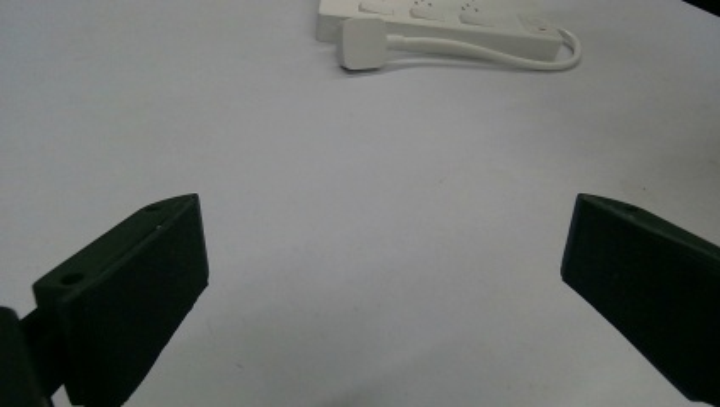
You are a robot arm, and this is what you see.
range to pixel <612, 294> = 8.1 centimeters
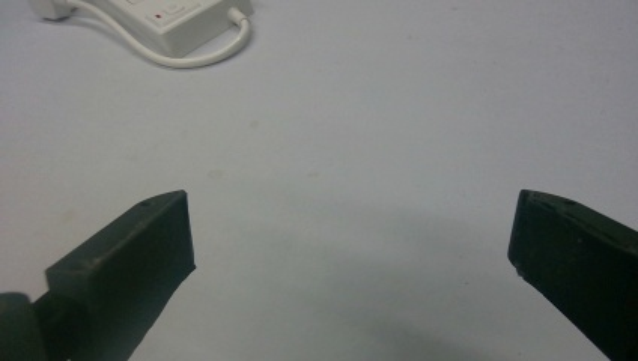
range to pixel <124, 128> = 22.8 centimeters
